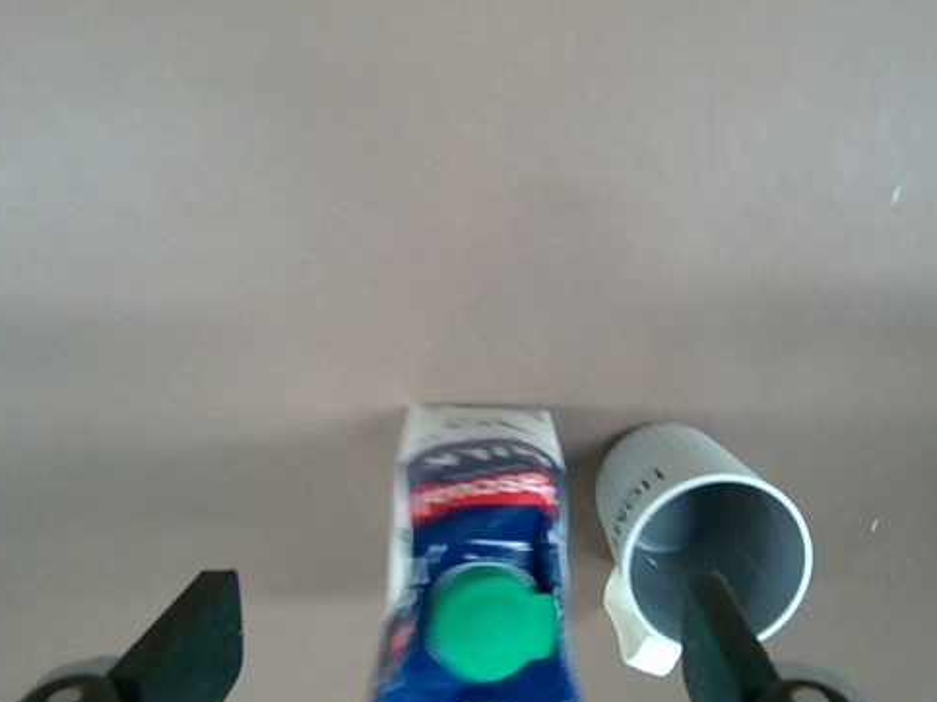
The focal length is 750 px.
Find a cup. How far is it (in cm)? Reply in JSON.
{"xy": [707, 540], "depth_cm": 39.7}
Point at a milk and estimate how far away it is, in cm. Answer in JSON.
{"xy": [482, 617], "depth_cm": 20.9}
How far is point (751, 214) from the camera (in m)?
0.39
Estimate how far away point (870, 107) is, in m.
0.38
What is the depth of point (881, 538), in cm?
41.8
